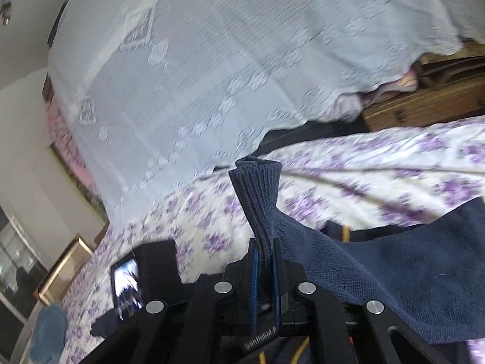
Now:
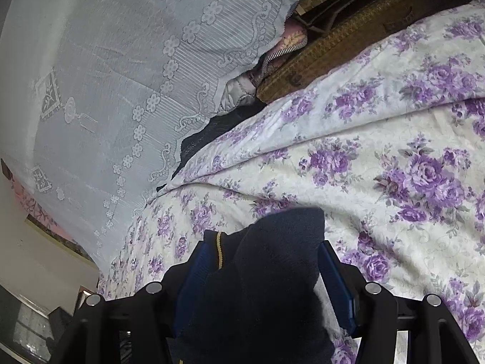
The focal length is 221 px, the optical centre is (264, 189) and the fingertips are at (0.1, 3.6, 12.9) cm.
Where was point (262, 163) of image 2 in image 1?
[394, 176]
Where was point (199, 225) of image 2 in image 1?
[300, 215]
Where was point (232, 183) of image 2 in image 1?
[360, 184]
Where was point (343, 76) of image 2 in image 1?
[468, 132]
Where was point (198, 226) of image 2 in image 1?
[298, 215]
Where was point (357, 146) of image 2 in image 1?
[478, 186]
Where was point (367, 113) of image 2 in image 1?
out of view
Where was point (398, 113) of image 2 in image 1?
out of view
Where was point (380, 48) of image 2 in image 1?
out of view
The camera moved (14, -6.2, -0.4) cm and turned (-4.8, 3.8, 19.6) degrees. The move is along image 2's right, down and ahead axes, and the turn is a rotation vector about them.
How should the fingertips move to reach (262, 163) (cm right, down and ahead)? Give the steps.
In image 1: (394, 176)
Lens distortion: too large to triangulate
Depth ≈ 26.7 cm
Right of the camera = (x − centre x) × depth ÷ focal length = (262 − 264) × 26.7 ÷ 221 = -0.2 cm
Down from the camera = (y − centre y) × depth ÷ focal length = (163 − 189) × 26.7 ÷ 221 = -3.1 cm
From the fingertips = (right, down, depth) − fingertips = (-0.2, -3.1, 26.7) − (0.1, 3.6, 12.9) = (-0.3, -6.7, 13.8) cm
Would closing now pinch that exact spot? no
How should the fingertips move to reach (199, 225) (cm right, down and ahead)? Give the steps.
In image 1: (300, 215)
Lens distortion: small
With the camera's turn undone = (300, 215) rotated by (4.8, -3.8, -19.6) degrees = (289, 186)
Parallax in x = 289 − 199 = 90 px
Pixels from centre = 289 − 264 = 25 px
Depth = (focal length × move right − pixels from centre × move ahead) ÷ parallax = (221 × 14 − 25 × (-0.4)) ÷ 90 = (3094 − (-10)) ÷ 90 = 3104 ÷ 90 = 34.5 cm
Right of the camera ≈ -10.5 cm
Down from the camera ≈ 5.9 cm
From the fingertips = (right, down, depth) − fingertips = (-10.5, 5.9, 34.5) − (0.1, 3.6, 12.9) = (-10.6, 2.3, 21.6) cm
Would closing now pinch that exact spot? no
